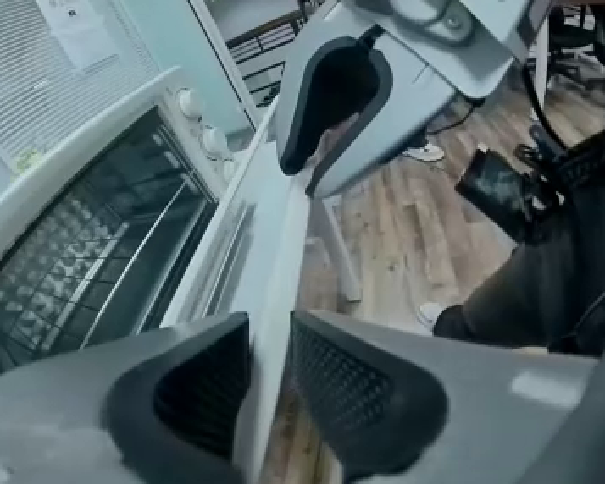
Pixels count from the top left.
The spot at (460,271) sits 101.8 centimeters from the camera.
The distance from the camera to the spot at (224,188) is 36.5 centimeters.
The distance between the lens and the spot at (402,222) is 125.0 centimeters.
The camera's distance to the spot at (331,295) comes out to 114.9 centimeters.
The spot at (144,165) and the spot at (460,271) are 114.8 centimeters apart.
